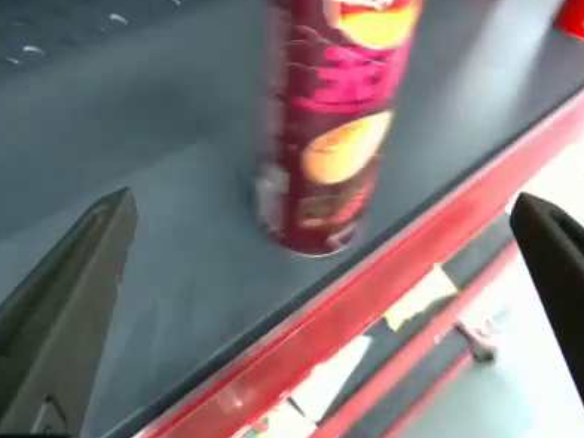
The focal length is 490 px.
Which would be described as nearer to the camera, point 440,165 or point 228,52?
point 440,165

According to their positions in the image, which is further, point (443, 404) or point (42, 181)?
point (443, 404)

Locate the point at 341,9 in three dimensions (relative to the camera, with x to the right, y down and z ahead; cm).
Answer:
(1.8, -7.7, 17.9)

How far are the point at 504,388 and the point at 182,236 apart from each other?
3.784 feet

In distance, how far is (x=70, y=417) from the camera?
0.087 meters

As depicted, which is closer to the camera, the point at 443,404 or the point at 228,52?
the point at 228,52

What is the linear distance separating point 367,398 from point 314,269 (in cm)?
46.2

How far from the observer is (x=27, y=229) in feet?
0.946

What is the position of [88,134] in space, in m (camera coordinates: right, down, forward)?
(-0.144, -0.060, 0.344)

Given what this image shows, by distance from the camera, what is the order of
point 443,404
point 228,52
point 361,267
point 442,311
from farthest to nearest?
point 443,404 → point 442,311 → point 228,52 → point 361,267

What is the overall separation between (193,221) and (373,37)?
160 millimetres

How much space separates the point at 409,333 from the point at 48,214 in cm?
55.3

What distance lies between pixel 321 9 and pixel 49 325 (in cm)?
14.7

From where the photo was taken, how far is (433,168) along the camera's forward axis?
0.336m

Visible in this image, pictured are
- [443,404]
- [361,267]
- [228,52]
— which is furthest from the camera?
[443,404]

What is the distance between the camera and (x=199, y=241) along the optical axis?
28.8cm

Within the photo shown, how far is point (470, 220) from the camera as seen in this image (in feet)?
1.122

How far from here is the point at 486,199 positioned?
0.349 metres

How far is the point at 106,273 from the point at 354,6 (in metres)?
0.132

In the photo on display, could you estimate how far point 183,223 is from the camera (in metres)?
0.297

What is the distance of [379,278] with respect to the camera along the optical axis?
296mm

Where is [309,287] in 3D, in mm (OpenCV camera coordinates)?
(10, 39, 273)

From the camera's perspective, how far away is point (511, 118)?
0.378 meters
